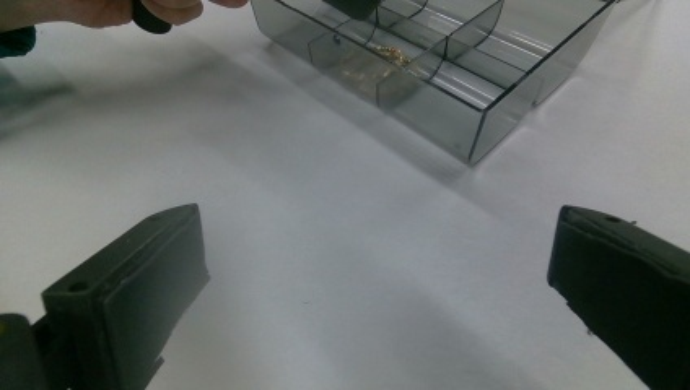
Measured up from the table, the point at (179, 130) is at 0.0 centimetres.
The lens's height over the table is 15.0 centimetres.
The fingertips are 5.3 centimetres off the table.
